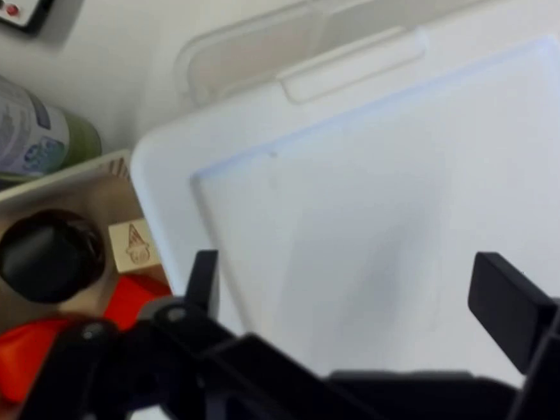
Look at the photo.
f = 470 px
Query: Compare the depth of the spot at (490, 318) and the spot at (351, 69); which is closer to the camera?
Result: spot at (490, 318)
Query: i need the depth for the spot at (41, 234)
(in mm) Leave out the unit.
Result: 257
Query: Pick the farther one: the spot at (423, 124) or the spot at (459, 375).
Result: spot at (423, 124)
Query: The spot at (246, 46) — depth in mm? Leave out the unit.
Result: 212
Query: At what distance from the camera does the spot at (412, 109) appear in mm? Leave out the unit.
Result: 197
